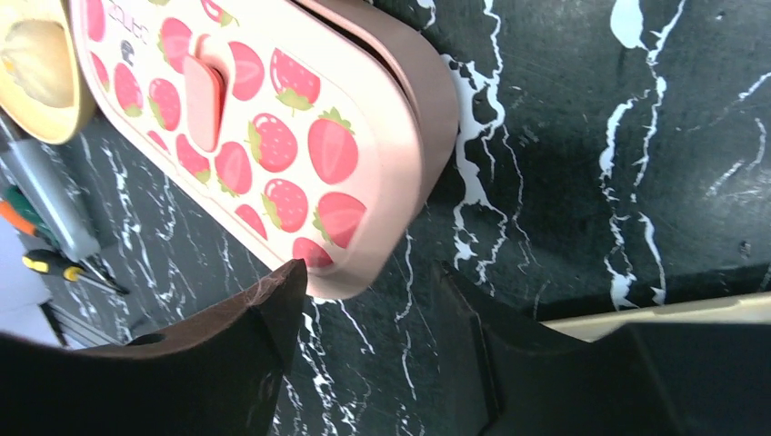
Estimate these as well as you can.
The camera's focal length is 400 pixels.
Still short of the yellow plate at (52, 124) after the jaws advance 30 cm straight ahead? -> no
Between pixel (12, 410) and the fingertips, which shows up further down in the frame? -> pixel (12, 410)
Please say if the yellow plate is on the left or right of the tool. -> left
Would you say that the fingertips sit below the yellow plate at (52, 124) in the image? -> yes
